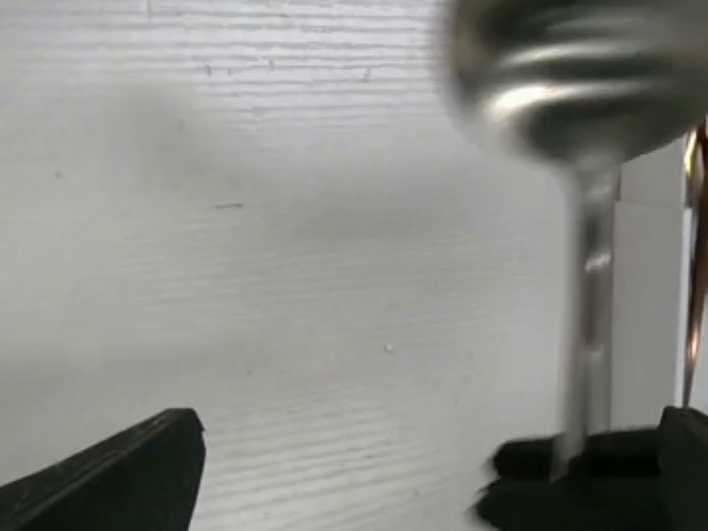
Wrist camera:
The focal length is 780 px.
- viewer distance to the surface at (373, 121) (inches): 11.2
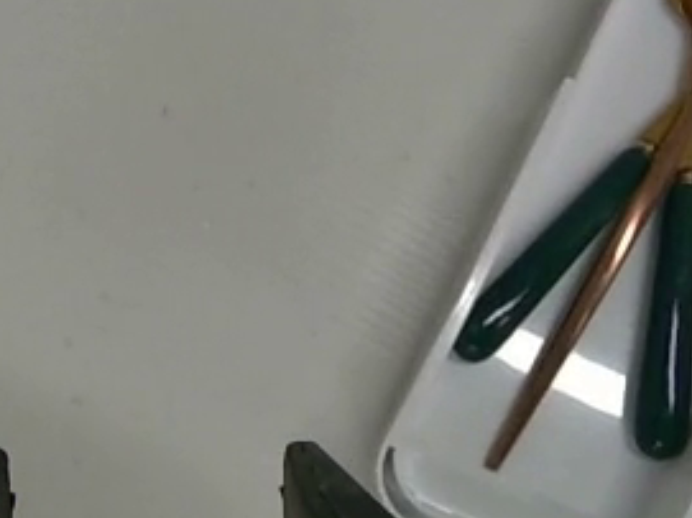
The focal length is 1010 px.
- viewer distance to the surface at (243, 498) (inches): 12.8
